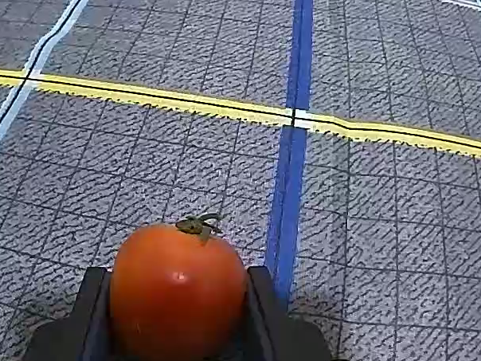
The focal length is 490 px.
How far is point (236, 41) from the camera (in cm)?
19.7
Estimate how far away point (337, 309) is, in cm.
12.3
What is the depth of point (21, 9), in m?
0.221
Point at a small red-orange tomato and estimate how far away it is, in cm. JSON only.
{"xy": [178, 294], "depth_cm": 10.0}
